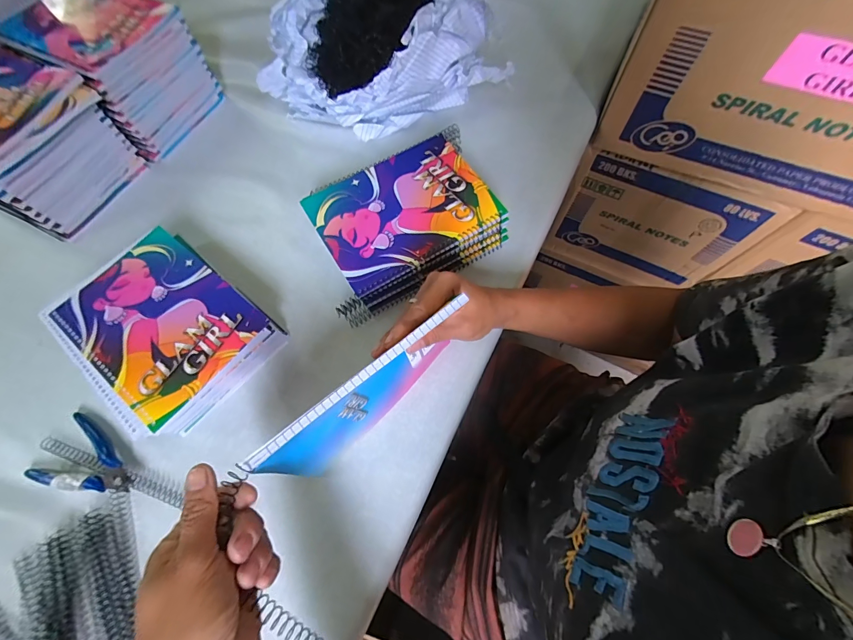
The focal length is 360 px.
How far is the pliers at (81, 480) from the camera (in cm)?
36.7
